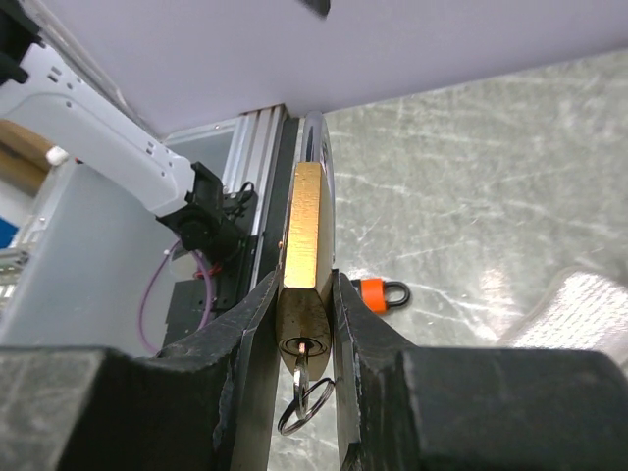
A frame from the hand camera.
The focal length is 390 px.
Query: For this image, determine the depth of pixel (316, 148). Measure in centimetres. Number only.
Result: 14.5
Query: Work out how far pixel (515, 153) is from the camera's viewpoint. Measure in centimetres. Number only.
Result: 51.2
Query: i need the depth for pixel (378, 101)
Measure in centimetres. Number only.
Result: 65.0
